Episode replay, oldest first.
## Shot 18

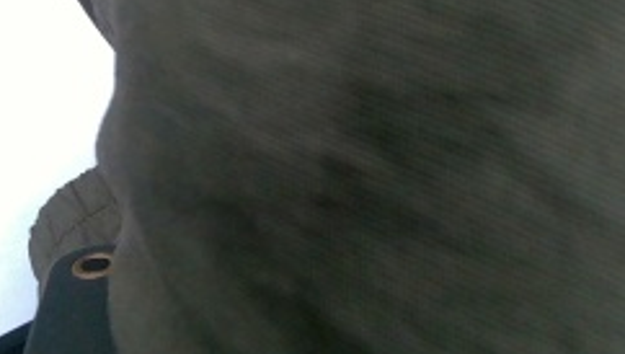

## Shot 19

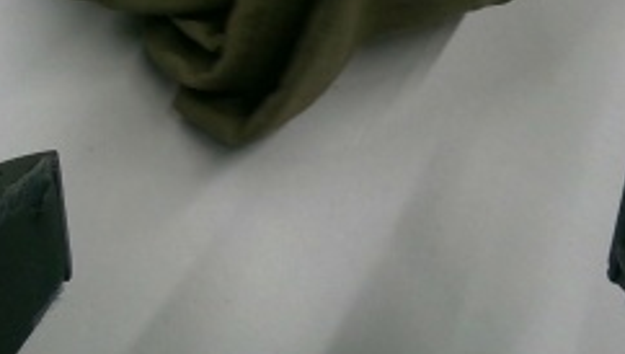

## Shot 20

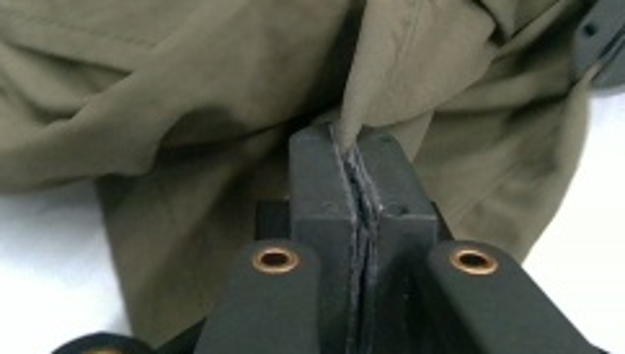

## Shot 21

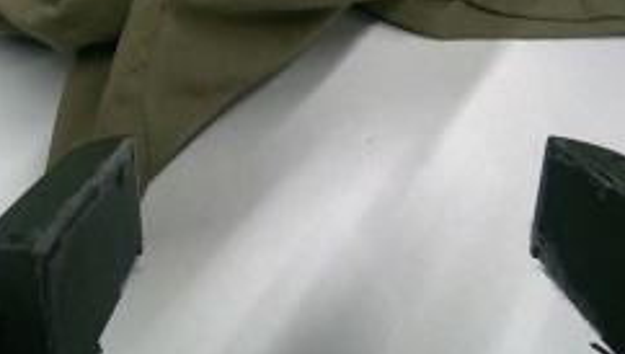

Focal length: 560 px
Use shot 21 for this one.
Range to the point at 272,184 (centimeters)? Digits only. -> 16.9
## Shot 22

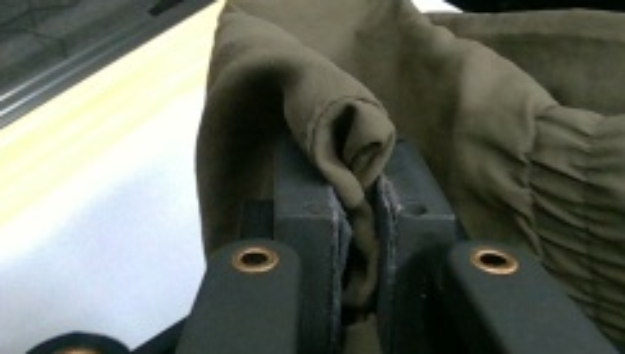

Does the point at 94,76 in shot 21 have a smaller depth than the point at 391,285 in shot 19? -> no
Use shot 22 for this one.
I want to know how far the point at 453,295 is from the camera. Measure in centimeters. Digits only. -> 7.2
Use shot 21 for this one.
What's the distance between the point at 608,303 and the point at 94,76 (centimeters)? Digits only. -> 14.8
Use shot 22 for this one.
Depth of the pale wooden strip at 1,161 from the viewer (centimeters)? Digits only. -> 45.0
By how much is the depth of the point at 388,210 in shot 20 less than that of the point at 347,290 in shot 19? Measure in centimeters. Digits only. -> 6.3
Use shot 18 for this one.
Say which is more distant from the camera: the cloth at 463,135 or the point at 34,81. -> point at 34,81
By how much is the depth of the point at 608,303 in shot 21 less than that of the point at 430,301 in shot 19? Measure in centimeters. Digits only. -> 6.7
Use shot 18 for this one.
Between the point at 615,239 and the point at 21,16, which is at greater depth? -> point at 21,16
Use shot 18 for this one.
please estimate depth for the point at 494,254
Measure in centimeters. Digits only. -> 5.3
